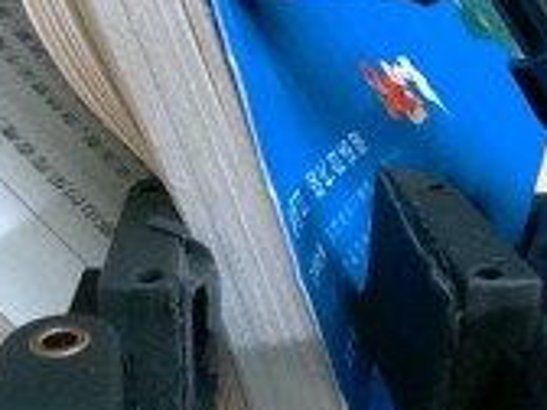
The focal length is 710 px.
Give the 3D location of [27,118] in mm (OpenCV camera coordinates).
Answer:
(-39, -14, 111)

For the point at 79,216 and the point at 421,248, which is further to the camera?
the point at 79,216

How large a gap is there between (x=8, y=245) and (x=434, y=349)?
0.06 m

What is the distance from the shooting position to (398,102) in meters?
0.17

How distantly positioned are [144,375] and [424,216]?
0.04 meters

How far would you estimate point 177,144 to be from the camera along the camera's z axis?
0.09m

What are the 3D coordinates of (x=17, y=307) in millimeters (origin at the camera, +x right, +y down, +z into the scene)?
(-36, 14, 96)

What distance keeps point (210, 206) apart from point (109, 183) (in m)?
0.03

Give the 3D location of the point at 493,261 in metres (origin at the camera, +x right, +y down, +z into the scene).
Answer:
(0.023, 0.006, 0.077)

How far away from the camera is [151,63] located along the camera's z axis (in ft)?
0.29

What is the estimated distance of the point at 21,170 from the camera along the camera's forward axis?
0.347 feet

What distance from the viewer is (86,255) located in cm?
10.5

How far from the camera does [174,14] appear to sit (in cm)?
8.9

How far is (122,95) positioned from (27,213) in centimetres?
2.4

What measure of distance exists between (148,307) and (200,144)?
2.5 cm

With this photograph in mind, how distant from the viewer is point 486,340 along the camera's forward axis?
7.4 centimetres

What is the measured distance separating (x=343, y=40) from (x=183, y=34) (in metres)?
0.08

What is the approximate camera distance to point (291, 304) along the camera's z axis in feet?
0.30

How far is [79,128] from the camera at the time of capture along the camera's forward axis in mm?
116
